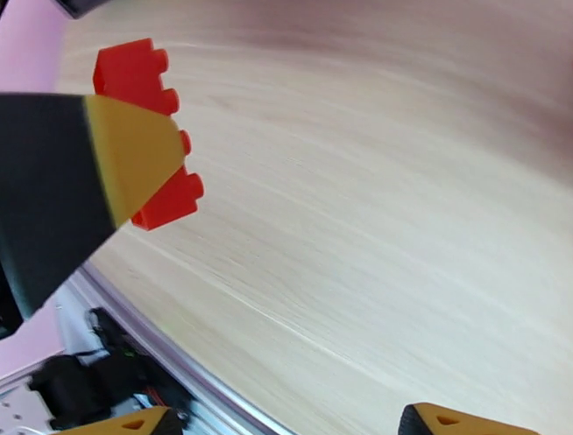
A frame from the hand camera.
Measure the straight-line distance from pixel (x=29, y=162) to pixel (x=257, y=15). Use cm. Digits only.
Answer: 19.0
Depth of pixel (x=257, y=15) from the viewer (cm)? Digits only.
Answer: 21.5
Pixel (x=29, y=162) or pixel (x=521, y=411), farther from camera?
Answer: pixel (x=521, y=411)
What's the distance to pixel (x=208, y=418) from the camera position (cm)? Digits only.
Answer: 34.6
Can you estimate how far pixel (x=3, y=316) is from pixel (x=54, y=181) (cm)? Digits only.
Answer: 4.1
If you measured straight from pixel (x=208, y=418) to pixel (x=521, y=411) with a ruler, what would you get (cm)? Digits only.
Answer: 30.9
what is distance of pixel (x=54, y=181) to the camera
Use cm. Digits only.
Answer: 7.8
